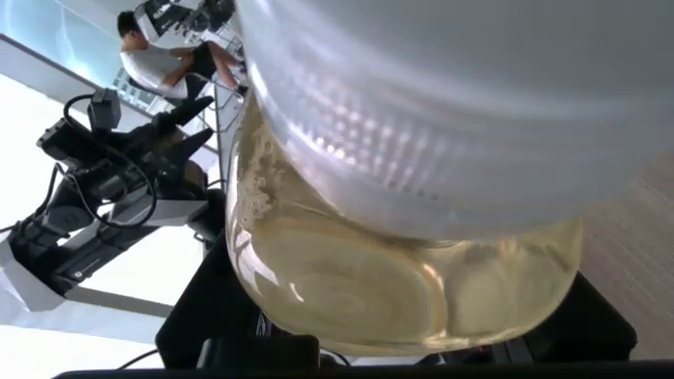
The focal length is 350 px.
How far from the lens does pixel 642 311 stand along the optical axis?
28.2 cm

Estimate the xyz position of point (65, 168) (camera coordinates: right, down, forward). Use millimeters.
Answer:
(-369, -28, 466)

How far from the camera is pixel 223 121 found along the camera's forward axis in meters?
3.35

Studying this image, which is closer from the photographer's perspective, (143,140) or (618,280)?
(618,280)

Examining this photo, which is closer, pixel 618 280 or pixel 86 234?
pixel 618 280

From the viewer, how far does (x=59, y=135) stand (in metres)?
0.44

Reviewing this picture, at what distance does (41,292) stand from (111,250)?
11.3cm

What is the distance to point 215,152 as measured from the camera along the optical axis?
3.06m

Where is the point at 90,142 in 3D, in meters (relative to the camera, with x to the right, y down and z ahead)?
(-0.329, -0.062, 0.457)

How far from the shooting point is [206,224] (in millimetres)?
544

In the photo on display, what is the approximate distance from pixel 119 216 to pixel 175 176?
10.1 centimetres

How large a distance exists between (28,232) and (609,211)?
2.327 ft

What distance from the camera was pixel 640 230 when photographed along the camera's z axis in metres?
0.31

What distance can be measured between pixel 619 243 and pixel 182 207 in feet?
1.75

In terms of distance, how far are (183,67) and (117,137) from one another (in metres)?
2.72

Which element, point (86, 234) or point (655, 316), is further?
point (86, 234)

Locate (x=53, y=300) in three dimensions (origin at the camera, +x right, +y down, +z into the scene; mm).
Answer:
(-428, 168, 517)

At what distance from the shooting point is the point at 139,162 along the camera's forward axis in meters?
0.48

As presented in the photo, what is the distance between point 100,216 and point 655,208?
0.66m

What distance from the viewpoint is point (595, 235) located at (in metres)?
0.33

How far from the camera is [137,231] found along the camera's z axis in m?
0.52
